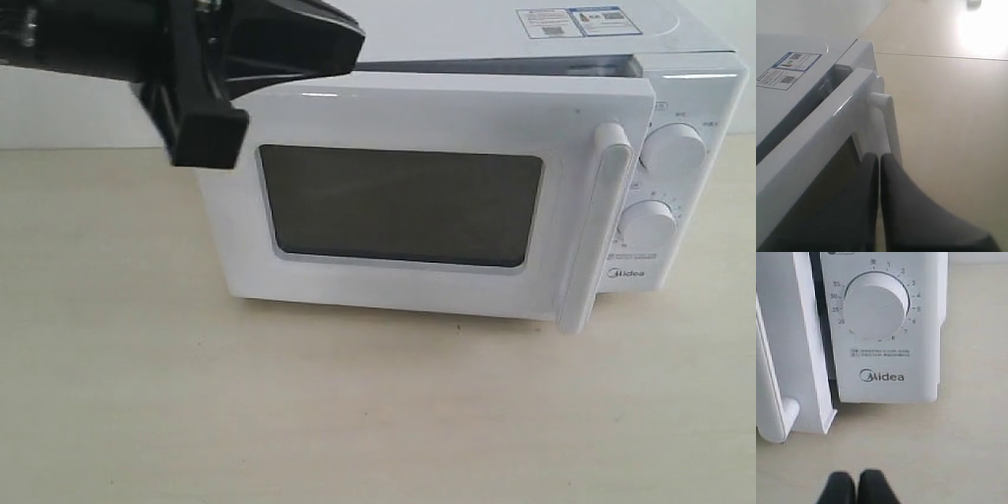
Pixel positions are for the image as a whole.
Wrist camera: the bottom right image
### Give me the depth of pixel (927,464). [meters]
Approx. 0.363 meters.

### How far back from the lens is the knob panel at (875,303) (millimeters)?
Approx. 331 millimeters.

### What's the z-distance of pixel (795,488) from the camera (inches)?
Approx. 13.8 inches.

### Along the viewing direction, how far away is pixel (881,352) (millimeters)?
Approx. 366 millimeters.

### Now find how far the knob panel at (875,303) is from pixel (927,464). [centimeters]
Approx. 12.6 centimeters.

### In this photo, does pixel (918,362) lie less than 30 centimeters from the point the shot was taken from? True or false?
False.

